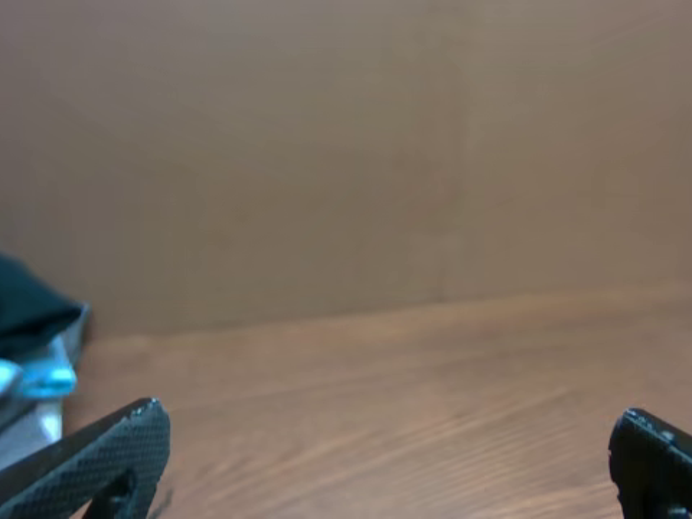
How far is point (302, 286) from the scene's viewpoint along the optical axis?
0.678m

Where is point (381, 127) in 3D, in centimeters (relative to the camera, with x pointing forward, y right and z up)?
(61.7, 4.8, 17.4)

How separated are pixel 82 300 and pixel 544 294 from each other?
69.3 cm

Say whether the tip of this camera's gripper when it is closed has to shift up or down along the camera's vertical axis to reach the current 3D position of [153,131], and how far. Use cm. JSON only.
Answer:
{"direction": "up", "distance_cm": 17.7}

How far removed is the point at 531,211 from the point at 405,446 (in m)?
0.453

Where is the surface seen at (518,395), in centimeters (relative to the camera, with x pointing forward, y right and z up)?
(53.4, 20.4, -16.1)

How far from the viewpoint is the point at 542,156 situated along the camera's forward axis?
70.3 cm

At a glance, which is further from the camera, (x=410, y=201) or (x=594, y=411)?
(x=410, y=201)

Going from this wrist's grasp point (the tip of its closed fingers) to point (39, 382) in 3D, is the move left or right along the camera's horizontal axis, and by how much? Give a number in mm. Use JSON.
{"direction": "left", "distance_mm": 273}

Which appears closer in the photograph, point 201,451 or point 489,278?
point 201,451

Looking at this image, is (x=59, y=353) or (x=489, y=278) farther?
(x=489, y=278)

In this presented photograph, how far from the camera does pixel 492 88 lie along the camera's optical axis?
0.637 metres

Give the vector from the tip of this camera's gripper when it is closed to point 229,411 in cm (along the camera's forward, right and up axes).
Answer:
(41.4, -13.0, -12.7)

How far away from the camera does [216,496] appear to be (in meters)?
0.409

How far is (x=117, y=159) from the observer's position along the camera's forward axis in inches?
21.66

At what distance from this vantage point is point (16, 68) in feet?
1.619

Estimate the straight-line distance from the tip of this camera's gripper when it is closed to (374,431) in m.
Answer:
0.413

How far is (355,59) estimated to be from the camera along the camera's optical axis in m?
0.574

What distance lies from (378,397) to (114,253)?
359 millimetres

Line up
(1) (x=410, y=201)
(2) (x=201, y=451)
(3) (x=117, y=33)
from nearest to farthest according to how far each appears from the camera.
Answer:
(2) (x=201, y=451) < (3) (x=117, y=33) < (1) (x=410, y=201)

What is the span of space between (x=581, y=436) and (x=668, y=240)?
1.919 feet

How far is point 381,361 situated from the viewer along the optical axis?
0.597 metres

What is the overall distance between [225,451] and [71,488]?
41.8 cm

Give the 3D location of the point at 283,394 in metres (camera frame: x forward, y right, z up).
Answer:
(0.535, -0.069, -0.151)

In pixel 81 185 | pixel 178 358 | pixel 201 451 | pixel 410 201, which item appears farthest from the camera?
pixel 410 201

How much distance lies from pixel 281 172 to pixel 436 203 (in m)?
0.230

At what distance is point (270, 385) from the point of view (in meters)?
0.551
